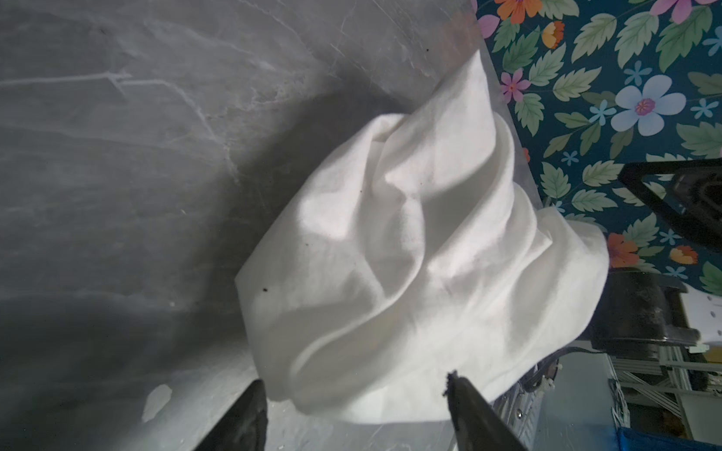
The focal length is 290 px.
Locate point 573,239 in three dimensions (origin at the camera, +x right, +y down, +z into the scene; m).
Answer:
(0.134, 0.009, 0.182)

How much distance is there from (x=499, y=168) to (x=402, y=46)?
220mm

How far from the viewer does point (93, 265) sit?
12.0cm

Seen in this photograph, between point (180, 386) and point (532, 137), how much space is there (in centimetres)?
67.7

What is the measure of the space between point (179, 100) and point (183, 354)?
0.12 meters

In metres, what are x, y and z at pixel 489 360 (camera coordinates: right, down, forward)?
(0.068, 0.067, 0.152)

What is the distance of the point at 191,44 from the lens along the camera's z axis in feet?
0.54

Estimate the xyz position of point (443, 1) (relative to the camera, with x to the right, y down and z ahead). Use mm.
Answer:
(121, -306, 427)

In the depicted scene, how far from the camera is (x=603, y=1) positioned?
461 millimetres

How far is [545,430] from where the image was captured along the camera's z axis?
37.1 cm

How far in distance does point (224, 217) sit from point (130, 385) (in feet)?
0.26

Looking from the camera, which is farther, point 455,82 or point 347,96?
point 347,96

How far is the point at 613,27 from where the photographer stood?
467 mm

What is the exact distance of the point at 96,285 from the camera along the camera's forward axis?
0.12 m

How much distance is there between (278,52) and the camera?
20.5cm

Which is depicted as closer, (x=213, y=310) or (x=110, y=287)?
(x=110, y=287)

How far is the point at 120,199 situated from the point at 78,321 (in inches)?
1.93

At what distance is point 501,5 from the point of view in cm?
53.8

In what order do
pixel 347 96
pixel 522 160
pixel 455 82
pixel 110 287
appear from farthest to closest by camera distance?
pixel 522 160, pixel 347 96, pixel 455 82, pixel 110 287

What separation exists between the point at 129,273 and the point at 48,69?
8.6 centimetres

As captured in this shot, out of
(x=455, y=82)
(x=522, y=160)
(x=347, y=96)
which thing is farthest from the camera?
(x=522, y=160)

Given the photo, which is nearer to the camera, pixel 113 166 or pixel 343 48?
pixel 113 166

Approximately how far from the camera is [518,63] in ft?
1.83
